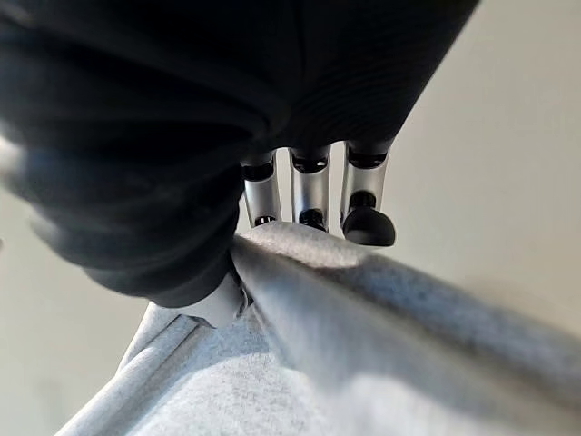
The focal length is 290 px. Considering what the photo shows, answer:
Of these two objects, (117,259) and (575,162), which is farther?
(575,162)

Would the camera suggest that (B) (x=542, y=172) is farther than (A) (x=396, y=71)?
Yes

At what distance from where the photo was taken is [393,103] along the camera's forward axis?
74 millimetres

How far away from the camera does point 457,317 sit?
10.2cm

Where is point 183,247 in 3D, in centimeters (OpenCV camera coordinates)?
(-2.3, 0.4, 7.1)

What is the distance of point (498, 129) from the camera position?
1.173ft

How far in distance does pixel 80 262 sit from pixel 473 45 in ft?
1.59

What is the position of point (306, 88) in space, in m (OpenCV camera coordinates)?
(0.006, -0.031, 0.062)

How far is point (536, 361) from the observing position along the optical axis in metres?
0.09

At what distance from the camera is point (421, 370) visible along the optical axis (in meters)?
0.09

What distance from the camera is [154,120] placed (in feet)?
0.17

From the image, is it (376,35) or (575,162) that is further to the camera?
(575,162)

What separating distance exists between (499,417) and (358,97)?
0.10 m

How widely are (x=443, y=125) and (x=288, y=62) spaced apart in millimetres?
422

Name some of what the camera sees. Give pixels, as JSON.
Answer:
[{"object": "cloth", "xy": [363, 362]}]

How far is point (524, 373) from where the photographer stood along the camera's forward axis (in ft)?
0.30

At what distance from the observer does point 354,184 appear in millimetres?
138
